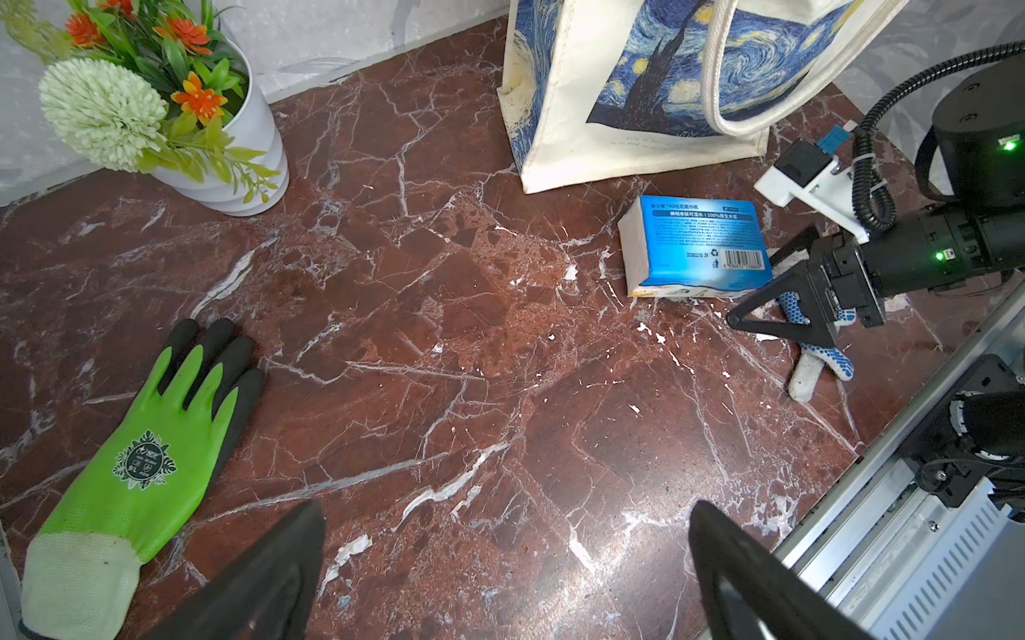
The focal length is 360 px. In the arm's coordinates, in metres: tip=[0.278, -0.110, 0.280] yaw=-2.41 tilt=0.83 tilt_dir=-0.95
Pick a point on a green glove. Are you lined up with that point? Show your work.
Green glove: at (129, 501)
Going straight down, the gripper lands at: (479, 477)
Offset right in the picture ≈ -0.287 m
Offset up in the picture ≈ -0.013 m
Picture right, in the arm's axes = (cos(yaw), sin(yaw)) = (cos(-2.41), sin(-2.41)) = (-0.744, -0.668)
Picture up, in the arm's axes = (-sin(yaw), cos(yaw)) = (0.668, -0.744)
Move = offset right × picture right + offset up × picture up = -0.287 × (-0.744, -0.668) + (-0.013) × (0.668, -0.744) = (0.205, 0.201) m
New position = tip + move = (0.278, -0.110) + (0.205, 0.201) = (0.483, 0.091) m
Distance to move = √(0.205² + 0.201²) = 0.287 m
Lined up (within 0.02 m)? 0.287 ≥ 0.02, so no
